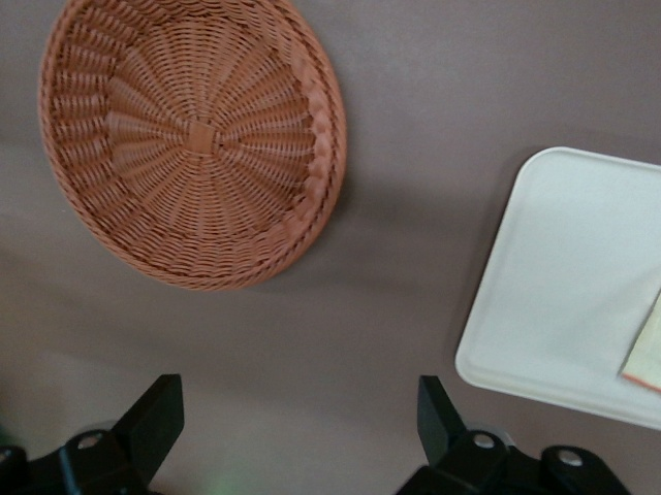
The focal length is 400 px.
Input: is the point at (134, 451) nearer to camera compared to the point at (403, 85)
Output: yes
Input: is the point at (2, 186) nearer to camera compared to the point at (535, 112)
Output: no
Input: Say how far the point at (134, 451) is from the point at (403, 85). Use a full sentence.
Output: The point at (134, 451) and the point at (403, 85) sit about 13.8 inches from each other.
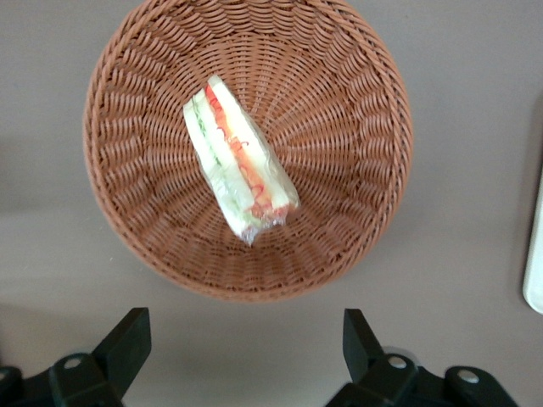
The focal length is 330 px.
Input: is the point at (210, 40) nearer to camera compared to the point at (185, 384)
Output: yes
Input: is the point at (58, 119) nearer to camera compared to the point at (189, 375)
Output: yes
Input: Say how far the point at (58, 119) is from the point at (383, 37). Use a full sentence.
Output: The point at (58, 119) and the point at (383, 37) sit about 13.2 inches from each other.
